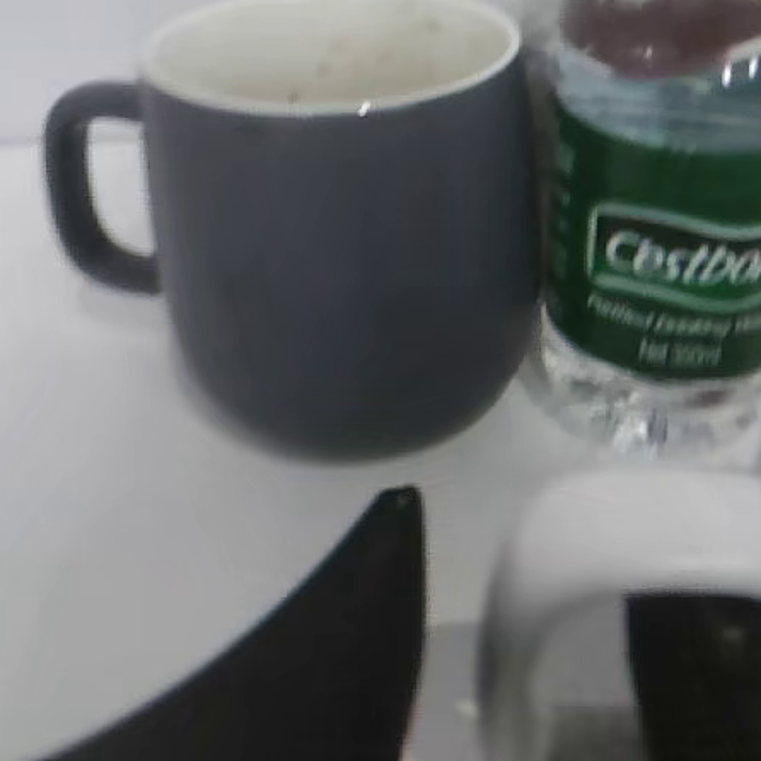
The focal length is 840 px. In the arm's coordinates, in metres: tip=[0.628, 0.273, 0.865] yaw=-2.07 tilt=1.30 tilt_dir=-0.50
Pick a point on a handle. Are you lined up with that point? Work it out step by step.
Handle: at (642, 531)
Spot straight below the gripper: (516, 693)
Gap right in the image: about 0.015 m
Gap up in the image: about -0.009 m (measured in the arm's xy plane; from this camera angle, the point appears above the landing spot)
Image right, in the arm's axes = (cos(yaw), sin(yaw)) = (cos(-2.07), sin(-2.07)) = (-0.479, -0.878)
Image up, in the arm's axes = (-sin(yaw), cos(yaw)) = (0.878, -0.479)
Move = gap right * image right + gap up * image up = 0.015 * (-0.479, -0.878) + (-0.009) * (0.878, -0.479) = (-0.015, -0.009) m
New position = tip + move = (0.628, 0.273) + (-0.015, -0.009) = (0.613, 0.264) m
Distance to move = sqrt((-0.015)^2 + (-0.009)^2) = 0.017 m
Lined up (within 0.02 m)? 0.017 < 0.02, so yes
